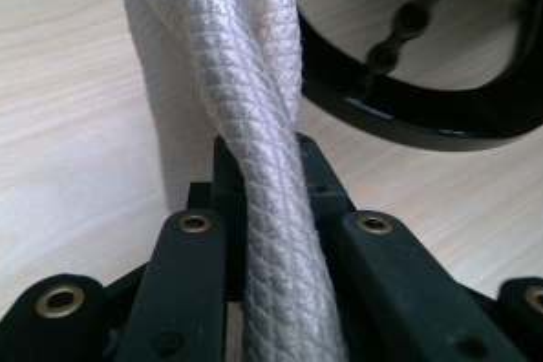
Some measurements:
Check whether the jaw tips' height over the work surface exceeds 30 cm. nope
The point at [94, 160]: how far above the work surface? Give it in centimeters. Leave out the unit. 0.0
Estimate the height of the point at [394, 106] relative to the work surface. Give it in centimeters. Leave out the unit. 1.7
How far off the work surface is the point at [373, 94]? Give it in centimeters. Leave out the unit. 1.7
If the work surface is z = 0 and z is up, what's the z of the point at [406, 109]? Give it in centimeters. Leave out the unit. 1.6
